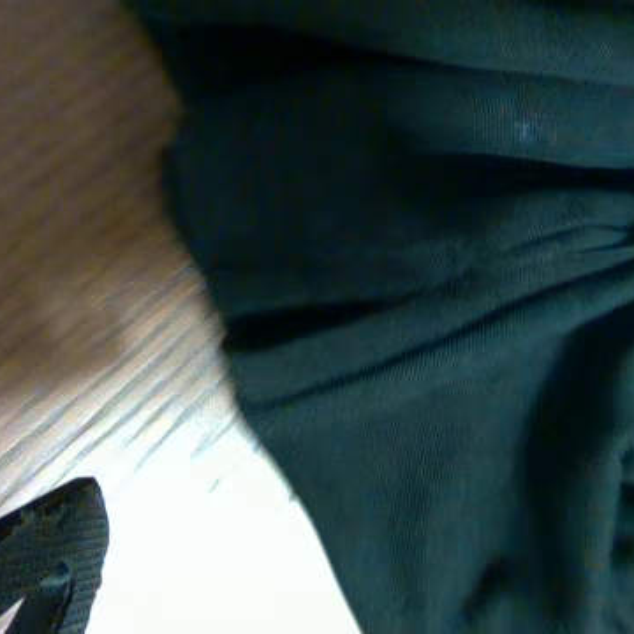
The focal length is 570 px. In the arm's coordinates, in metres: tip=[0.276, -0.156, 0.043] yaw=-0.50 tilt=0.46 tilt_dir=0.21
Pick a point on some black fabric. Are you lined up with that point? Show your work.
Black fabric: pixel (564, 302)
Going straight down, the gripper lands at: (309, 424)
Gap right in the image ≈ 0.074 m
Gap up in the image ≈ 0.029 m
Image right, in the arm's axes = (cos(yaw), sin(yaw)) = (cos(-0.50), sin(-0.50)) = (0.878, -0.479)
Image up, in the arm's axes = (-sin(yaw), cos(yaw)) = (0.479, 0.878)
Move = gap right × image right + gap up × image up = 0.074 × (0.878, -0.479) + 0.029 × (0.479, 0.878) = (0.079, -0.010) m
New position = tip + move = (0.276, -0.156) + (0.079, -0.010) = (0.355, -0.166) m
Length of the move = √(0.079² + (-0.010)²) = 0.080 m
Lined up (within 0.02 m)? 0.080 ≥ 0.02, so no
